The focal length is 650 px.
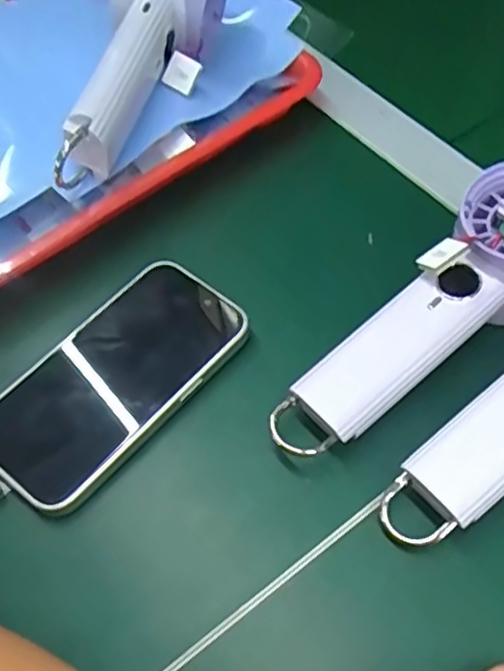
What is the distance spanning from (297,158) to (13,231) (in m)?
0.182

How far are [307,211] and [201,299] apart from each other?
0.313 ft

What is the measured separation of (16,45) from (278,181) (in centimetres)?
23.1

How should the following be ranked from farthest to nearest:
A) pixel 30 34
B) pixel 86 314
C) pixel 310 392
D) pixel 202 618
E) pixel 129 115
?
1. pixel 30 34
2. pixel 129 115
3. pixel 86 314
4. pixel 310 392
5. pixel 202 618

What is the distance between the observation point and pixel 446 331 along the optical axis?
32.6 cm

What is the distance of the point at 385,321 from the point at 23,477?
0.638 ft

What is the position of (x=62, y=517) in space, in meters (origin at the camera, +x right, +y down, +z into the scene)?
(-0.092, 0.088, 0.306)

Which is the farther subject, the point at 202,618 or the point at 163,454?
the point at 163,454

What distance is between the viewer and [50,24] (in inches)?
20.65

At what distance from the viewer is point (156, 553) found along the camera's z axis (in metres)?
0.300

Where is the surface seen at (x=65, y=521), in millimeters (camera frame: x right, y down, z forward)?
(-91, 90, 307)

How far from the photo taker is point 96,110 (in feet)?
1.266

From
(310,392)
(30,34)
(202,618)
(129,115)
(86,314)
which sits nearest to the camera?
(202,618)

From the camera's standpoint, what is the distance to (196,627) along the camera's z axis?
10.89 inches

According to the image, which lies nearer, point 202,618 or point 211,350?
point 202,618

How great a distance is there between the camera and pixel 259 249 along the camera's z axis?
394 millimetres

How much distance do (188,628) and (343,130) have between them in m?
0.334

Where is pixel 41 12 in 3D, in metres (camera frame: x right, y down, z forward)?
(-0.154, -0.235, 0.517)

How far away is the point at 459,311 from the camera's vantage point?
0.328 m

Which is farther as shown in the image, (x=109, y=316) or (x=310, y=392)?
(x=109, y=316)

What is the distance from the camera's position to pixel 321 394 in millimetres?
316

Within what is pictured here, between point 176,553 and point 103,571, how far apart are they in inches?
1.37

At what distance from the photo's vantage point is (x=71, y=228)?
0.378 m
